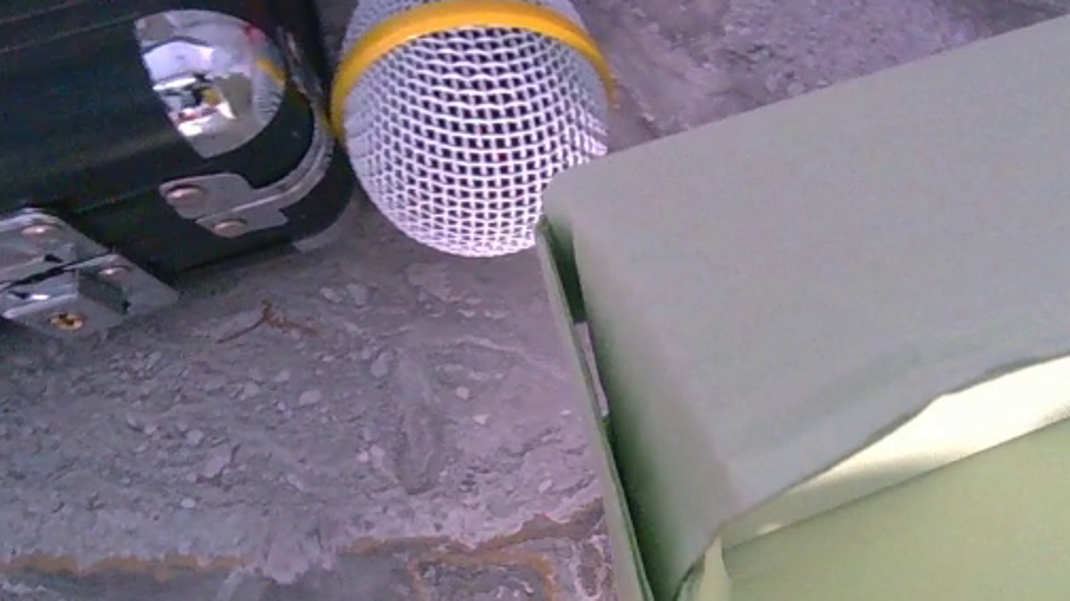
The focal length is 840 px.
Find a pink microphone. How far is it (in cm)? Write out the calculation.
Position in the image: (470, 94)
Opposite edges: (347, 34), (603, 62)
Apparent size = √((603 - 347)² + (62 - 34)²) = 258 px
Physical size ≈ 4.5 cm
Distance = focal length × physical size / apparent size = 840 × 4.5 / 258 = 14.7 cm
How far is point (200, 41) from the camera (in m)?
0.121
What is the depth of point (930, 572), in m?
0.154
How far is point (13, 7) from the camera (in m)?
0.120
